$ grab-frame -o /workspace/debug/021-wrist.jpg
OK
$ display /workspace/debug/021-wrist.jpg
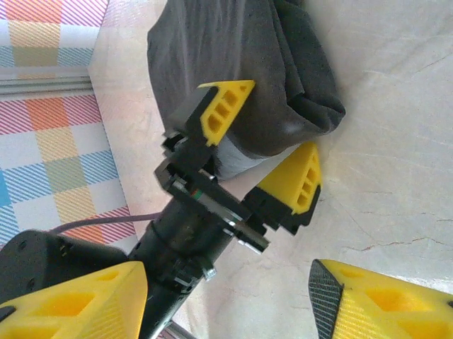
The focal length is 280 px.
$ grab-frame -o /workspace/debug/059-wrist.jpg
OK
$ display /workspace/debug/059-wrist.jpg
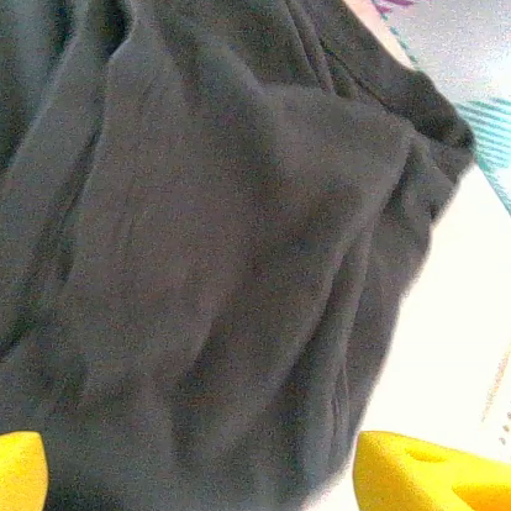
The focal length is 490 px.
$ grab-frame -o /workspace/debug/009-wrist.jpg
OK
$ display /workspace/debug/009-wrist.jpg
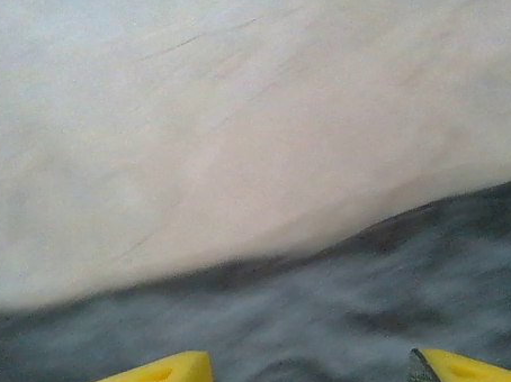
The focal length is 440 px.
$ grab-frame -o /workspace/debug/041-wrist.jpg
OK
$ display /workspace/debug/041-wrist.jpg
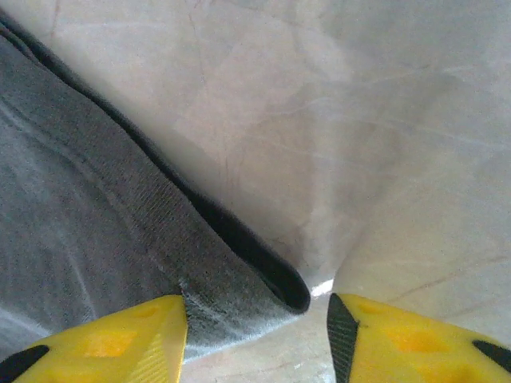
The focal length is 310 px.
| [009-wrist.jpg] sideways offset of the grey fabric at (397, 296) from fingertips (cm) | 3.3 right |
